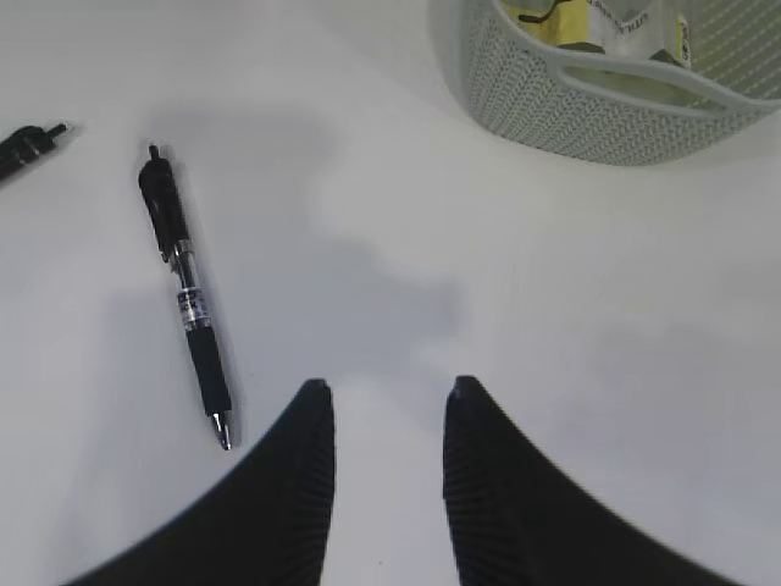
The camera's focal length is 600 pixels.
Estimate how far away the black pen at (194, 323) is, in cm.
27.9
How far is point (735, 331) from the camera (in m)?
0.309
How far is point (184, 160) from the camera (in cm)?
29.9
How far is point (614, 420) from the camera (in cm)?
28.8
